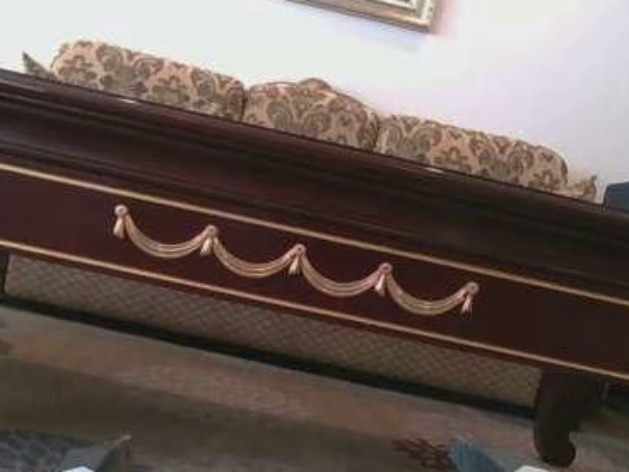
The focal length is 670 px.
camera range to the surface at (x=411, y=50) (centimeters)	293.5
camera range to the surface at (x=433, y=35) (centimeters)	294.1
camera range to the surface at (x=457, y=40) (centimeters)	295.0
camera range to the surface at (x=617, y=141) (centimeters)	300.7
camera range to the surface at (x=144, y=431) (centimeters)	113.7
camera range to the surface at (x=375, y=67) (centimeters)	292.5
